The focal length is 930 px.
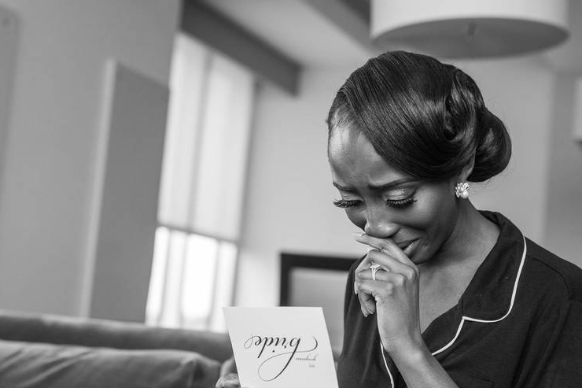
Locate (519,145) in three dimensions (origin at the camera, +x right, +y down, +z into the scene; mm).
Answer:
(1926, -404, 7880)

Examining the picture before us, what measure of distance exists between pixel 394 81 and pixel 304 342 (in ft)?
1.30

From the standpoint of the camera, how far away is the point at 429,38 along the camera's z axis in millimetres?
3800

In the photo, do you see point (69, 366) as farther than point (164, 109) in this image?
No

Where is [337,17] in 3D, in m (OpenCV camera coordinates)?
(0.35, -1.33, 7.03)

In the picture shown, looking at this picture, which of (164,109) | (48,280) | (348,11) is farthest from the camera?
(348,11)

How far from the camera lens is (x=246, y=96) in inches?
327

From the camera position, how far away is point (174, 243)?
279 inches

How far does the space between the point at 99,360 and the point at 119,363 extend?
58mm

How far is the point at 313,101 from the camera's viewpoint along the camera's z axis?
28.1 ft

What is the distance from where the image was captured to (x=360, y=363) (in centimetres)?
153

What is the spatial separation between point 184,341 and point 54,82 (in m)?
2.07

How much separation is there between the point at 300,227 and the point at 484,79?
6.83 ft

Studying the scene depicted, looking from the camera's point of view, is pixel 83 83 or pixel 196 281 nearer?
pixel 83 83

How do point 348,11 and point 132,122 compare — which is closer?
point 132,122

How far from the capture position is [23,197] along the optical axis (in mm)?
3956

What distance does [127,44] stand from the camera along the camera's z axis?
15.2 ft

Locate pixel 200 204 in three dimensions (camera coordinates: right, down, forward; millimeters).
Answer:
(-735, 83, 7597)

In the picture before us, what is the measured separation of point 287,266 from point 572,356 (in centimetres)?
257

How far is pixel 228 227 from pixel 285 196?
0.67 metres

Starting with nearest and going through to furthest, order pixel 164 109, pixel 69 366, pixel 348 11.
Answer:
pixel 69 366 → pixel 164 109 → pixel 348 11

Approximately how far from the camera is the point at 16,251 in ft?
12.9

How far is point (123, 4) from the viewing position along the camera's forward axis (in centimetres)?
457
